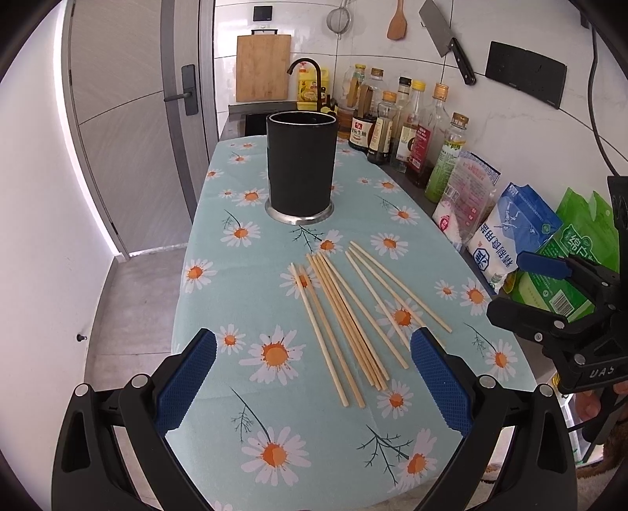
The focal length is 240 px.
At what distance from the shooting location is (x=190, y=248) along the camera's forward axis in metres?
0.336

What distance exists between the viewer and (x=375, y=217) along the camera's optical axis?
41.7 centimetres

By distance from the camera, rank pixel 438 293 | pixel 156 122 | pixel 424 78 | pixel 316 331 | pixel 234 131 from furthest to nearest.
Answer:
pixel 156 122 > pixel 234 131 > pixel 424 78 > pixel 438 293 > pixel 316 331

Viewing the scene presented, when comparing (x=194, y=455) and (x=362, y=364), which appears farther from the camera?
(x=362, y=364)

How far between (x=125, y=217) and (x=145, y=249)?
0.313 m

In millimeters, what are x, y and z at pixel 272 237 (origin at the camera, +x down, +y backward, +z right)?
(-39, -363, -66)

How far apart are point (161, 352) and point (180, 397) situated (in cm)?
129.4

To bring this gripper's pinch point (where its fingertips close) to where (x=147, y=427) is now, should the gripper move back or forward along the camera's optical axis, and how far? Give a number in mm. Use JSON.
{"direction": "back", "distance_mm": 87}

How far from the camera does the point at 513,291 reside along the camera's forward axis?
0.306 meters

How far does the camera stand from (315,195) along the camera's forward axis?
0.369 meters

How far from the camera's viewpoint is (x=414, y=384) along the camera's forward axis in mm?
219

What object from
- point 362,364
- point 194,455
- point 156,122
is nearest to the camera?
point 194,455

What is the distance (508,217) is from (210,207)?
0.512m

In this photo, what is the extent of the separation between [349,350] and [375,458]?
0.120 meters

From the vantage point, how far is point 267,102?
3.276 ft

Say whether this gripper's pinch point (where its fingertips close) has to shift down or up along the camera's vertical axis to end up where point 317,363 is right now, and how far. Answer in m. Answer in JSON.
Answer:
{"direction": "down", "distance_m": 0.068}

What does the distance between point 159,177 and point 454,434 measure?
62.17 inches

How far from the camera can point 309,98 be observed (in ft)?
3.198

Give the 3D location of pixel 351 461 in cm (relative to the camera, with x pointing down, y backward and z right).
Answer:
(17.9, -16.4, 3.2)

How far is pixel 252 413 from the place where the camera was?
0.192m

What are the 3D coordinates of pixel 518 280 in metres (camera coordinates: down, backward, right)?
(0.030, -0.302, 0.342)

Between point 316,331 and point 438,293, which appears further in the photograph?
point 438,293

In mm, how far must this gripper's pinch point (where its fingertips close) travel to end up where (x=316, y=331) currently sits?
134

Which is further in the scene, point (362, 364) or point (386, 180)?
point (386, 180)

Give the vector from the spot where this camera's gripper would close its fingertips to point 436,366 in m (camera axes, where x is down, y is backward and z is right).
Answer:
(0.007, 0.047, 0.049)

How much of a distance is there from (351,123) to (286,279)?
60.9 cm

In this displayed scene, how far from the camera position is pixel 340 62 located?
2.861ft
